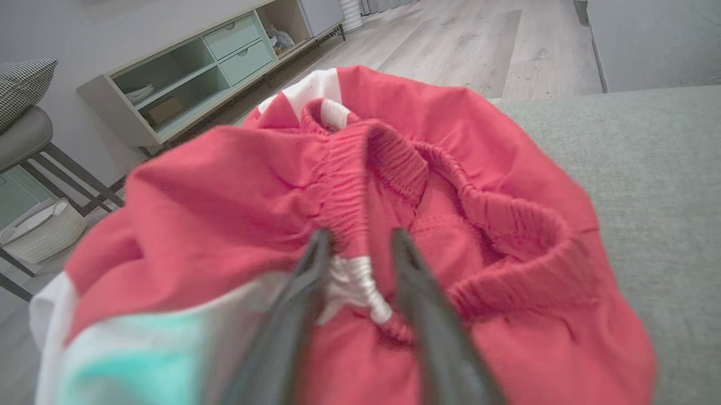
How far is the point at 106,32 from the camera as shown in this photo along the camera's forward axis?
135.9 cm

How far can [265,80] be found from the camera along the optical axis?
2188 millimetres

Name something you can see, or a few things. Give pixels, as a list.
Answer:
- gathered elastic waistband [348, 186]

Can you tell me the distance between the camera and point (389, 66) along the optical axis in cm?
158.1

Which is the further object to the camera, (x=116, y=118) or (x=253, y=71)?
(x=253, y=71)

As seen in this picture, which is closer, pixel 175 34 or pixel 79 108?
pixel 79 108

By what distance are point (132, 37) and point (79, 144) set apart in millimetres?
659

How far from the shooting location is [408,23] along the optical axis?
2248mm

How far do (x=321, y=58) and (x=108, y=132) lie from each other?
1.565 m

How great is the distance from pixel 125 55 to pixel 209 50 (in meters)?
0.451

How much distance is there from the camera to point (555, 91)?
89.2cm

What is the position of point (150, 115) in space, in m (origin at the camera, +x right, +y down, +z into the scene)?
(-1.189, -0.566, 1.515)

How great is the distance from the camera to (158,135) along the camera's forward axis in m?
1.378

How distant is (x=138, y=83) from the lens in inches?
59.10

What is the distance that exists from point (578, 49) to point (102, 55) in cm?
224.8

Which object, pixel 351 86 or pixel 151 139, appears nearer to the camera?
pixel 351 86

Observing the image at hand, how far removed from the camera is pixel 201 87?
1743 mm

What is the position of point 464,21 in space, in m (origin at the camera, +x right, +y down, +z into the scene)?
(0.695, -1.302, 1.810)
